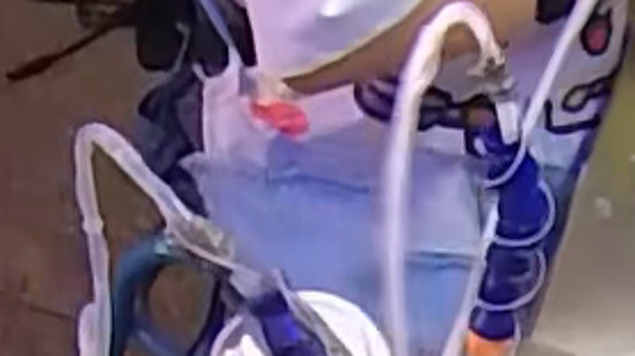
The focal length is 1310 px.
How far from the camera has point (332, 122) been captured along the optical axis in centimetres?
86.5

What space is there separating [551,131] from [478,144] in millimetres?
72

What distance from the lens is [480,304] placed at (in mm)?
673

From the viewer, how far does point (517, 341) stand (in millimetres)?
684

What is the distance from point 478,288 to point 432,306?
0.841 ft

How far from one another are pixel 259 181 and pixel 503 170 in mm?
339

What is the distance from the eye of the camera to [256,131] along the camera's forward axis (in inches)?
35.70

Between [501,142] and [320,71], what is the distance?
14.7 centimetres

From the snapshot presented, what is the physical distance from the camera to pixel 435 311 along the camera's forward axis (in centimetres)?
92.4

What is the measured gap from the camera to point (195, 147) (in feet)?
3.15

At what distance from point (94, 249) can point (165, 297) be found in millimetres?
503

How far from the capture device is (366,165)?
2.881 feet

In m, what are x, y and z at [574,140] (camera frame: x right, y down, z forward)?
(0.189, -0.027, 0.953)

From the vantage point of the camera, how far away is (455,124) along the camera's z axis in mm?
879

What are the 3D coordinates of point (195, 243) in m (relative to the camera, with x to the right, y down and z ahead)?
(-0.048, 0.025, 0.525)

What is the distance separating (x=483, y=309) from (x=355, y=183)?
0.23 m

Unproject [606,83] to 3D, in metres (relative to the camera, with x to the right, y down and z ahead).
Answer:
(0.211, -0.069, 0.942)

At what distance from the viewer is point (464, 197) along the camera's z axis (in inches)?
37.31
